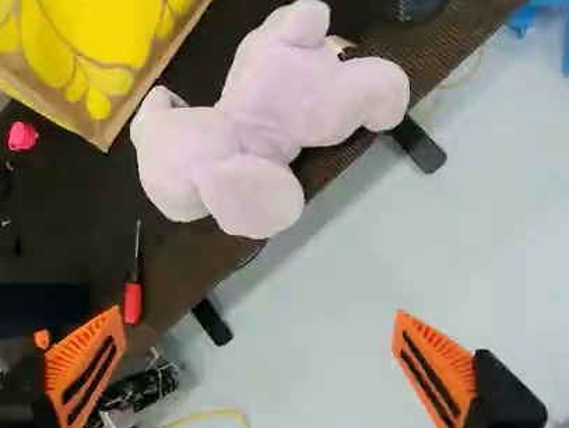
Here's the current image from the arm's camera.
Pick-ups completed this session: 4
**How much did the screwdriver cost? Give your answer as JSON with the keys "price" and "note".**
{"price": null, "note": "I can't tell the price from the photo."}

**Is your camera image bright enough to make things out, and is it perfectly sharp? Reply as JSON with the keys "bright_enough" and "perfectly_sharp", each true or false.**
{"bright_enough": true, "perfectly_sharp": false}

**Could you estimate how far point <281, 386> is from the camera?**
about 103.4 centimeters

**Please tell me the depth of the point at <266, 109> as seen from the camera.**
about 34.4 centimeters

**Which sits closer to the camera, point <241, 323> or point <90, 262>, in this frame?**
point <90, 262>

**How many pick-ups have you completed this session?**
I have completed 4 pick-ups this session.

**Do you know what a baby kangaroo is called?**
A baby kangaroo is called a joey.

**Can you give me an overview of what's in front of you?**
I see a pale, lilac-white plush lying face down on a dark surface, with a red-handled screwdriver and a bright yellow patterned item nearby. A pale floor fills much of the right side of the view. The orange and black jaws of my gripper show at the lower left and lower right.

**Find the distance between point <51, 151> and the camera.**
about 62.7 centimeters

